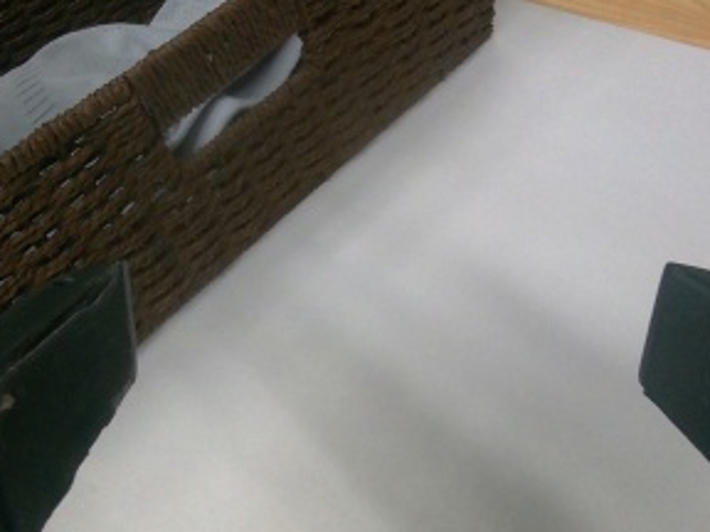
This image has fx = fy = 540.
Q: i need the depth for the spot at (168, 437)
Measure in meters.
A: about 0.237 m
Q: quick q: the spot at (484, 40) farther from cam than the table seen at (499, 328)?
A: yes
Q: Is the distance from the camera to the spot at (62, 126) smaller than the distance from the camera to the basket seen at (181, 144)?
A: yes
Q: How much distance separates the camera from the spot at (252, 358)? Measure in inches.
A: about 9.9 in
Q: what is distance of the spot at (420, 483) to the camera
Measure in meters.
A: about 0.209 m
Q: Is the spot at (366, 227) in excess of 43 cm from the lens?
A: no
